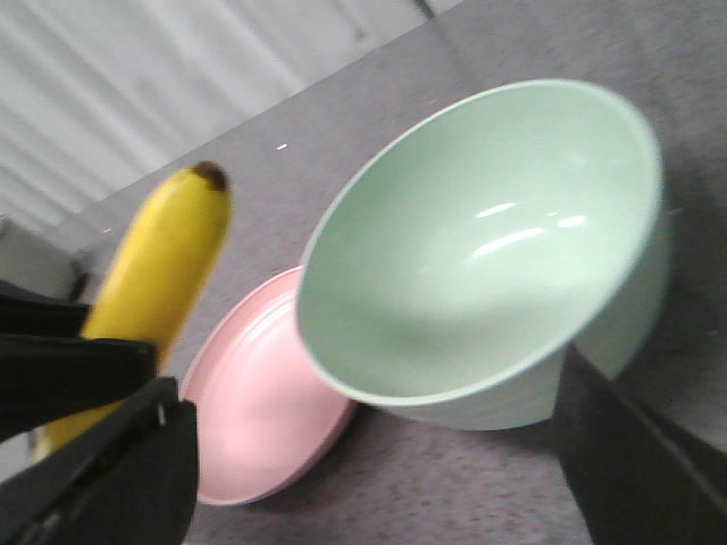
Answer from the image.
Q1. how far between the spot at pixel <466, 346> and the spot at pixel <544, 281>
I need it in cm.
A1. 6.0

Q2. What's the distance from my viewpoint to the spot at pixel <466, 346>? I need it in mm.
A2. 332

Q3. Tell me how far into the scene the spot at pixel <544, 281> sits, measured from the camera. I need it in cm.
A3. 32.9

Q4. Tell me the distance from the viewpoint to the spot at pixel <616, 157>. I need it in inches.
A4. 10.9

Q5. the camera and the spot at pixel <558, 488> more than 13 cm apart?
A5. Yes.

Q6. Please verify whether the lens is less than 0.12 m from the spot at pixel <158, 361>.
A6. No.

